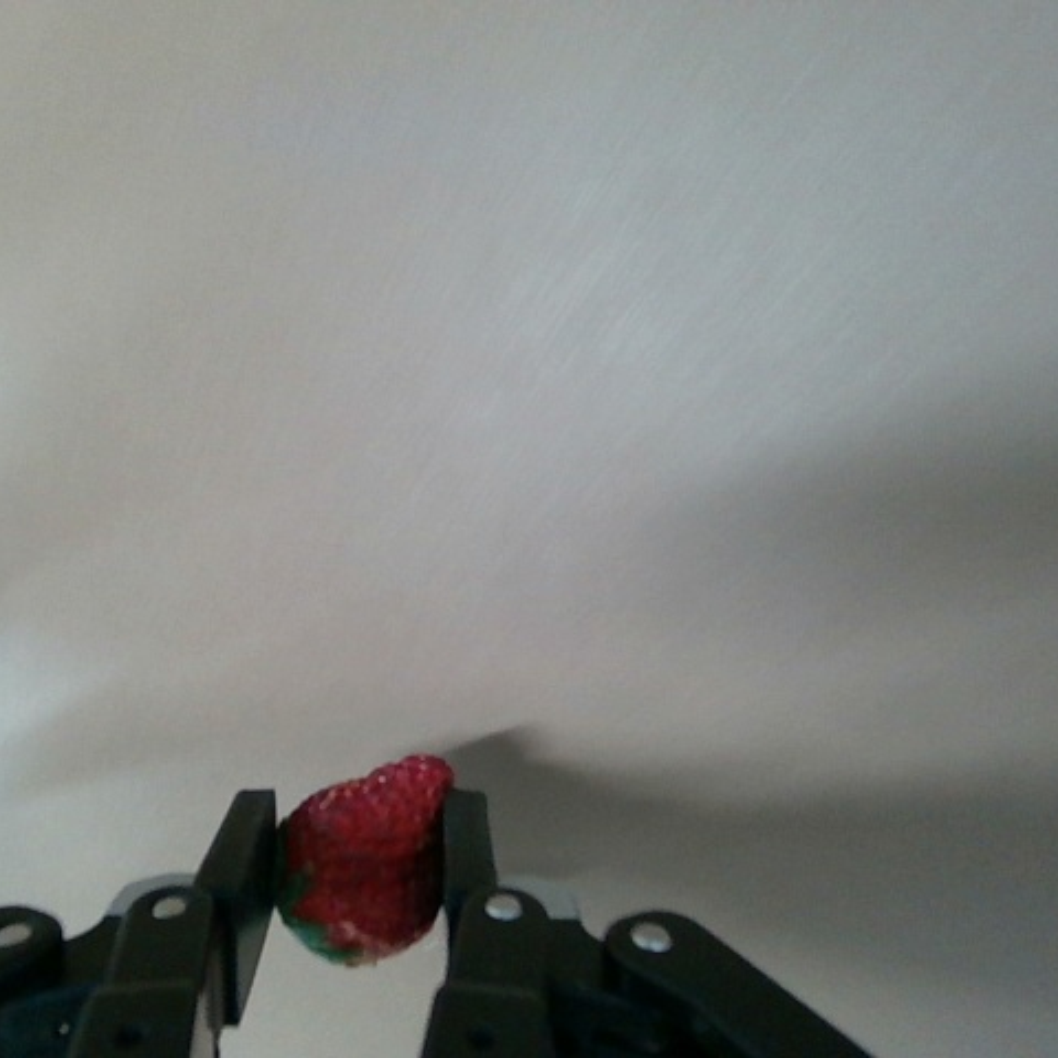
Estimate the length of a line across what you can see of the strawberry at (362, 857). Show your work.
Actual span ≈ 3.1 cm
Edges: (354, 964), (369, 775)
Span in the image = √((369 - 354)² + (964 - 775)²) = 190 px
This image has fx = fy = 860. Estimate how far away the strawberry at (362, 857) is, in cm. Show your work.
Distance from the camera = focal length · actual span / span in the image = 860 · 3.1 / 190 = 14.0 cm
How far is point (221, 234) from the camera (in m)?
0.197
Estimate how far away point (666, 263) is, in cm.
15.0
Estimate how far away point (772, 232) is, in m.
0.141
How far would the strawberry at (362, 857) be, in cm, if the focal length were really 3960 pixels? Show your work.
Distance from the camera = focal length · actual span / span in the image = 3960 · 3.1 / 190 = 64.6 cm
